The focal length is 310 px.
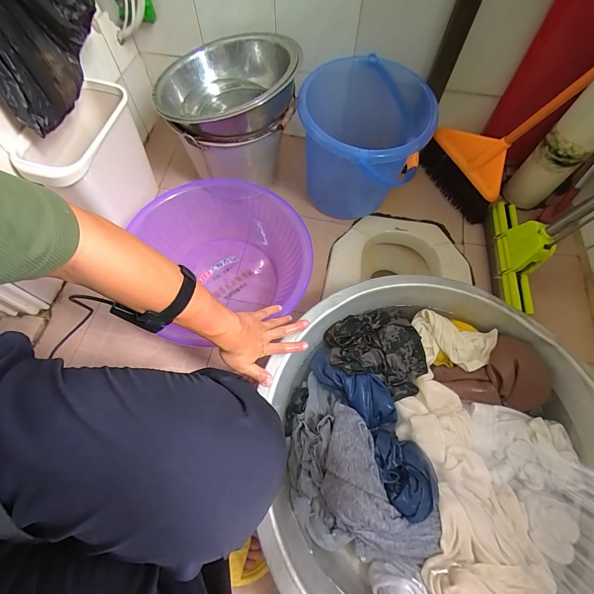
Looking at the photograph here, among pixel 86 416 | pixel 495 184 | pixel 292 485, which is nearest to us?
pixel 86 416

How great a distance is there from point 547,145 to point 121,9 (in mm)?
1101

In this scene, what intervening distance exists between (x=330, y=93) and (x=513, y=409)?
0.850m

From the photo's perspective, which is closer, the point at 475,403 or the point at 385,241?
the point at 475,403

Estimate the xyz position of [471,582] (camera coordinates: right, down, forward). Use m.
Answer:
(0.267, 0.438, 0.480)

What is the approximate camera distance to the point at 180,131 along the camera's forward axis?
0.675m

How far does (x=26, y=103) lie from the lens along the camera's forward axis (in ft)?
1.717

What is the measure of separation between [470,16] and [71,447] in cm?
96.7

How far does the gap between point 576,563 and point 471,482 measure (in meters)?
0.190

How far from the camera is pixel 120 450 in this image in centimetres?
21.3

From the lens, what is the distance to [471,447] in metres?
0.557

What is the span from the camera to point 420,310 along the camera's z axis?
2.270ft

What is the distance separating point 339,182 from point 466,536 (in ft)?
2.468

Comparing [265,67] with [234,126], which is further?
[265,67]

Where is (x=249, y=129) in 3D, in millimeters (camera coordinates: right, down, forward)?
(-103, -359, 672)

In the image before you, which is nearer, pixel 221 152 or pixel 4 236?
pixel 4 236

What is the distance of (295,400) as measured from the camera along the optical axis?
2.008ft

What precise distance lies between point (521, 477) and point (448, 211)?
2.296ft

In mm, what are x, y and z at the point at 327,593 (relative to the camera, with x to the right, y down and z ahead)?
(45, 437, 462)

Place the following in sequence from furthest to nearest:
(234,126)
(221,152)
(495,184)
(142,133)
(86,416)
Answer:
(142,133) > (495,184) > (221,152) > (234,126) > (86,416)

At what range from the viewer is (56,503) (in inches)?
8.81

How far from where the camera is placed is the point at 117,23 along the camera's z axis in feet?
2.469

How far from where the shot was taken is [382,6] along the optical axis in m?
0.738
